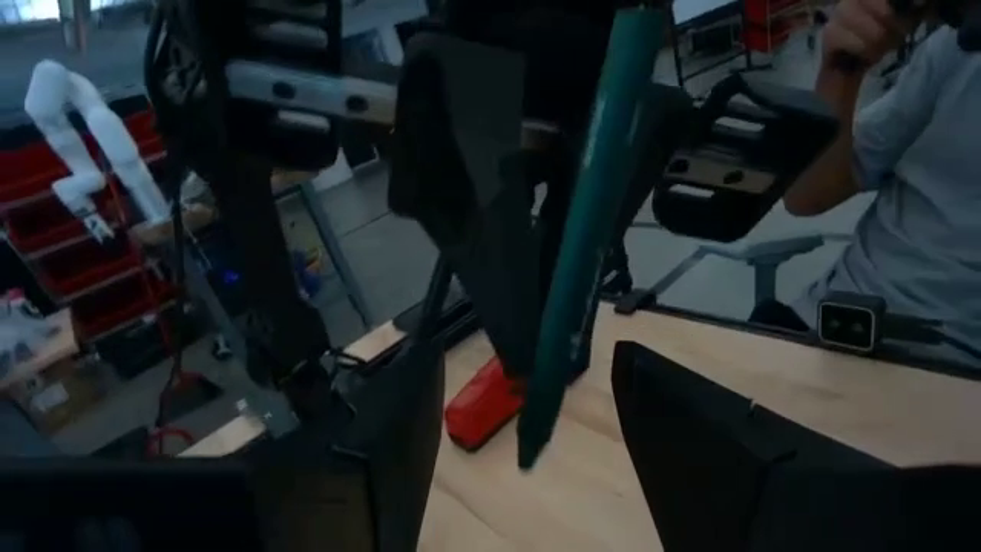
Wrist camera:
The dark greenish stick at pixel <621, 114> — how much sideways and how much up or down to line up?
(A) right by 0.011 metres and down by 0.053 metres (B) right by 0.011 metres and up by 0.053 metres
(B) right by 0.011 metres and up by 0.053 metres
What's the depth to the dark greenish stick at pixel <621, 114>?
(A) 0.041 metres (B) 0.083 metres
(B) 0.083 metres
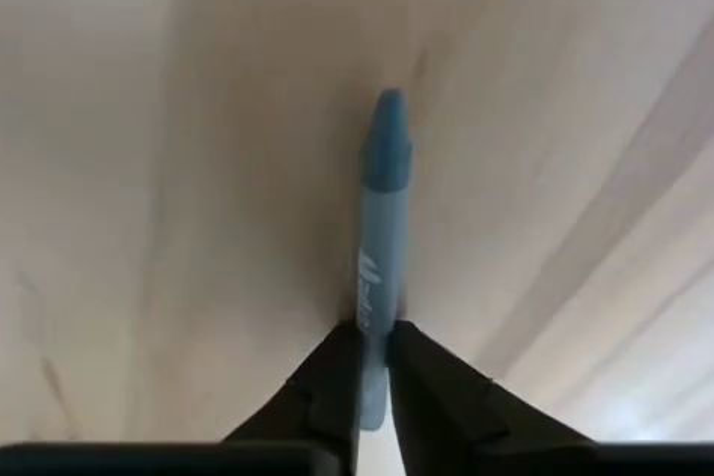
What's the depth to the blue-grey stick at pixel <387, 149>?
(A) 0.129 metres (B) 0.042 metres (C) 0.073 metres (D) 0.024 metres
(C) 0.073 metres
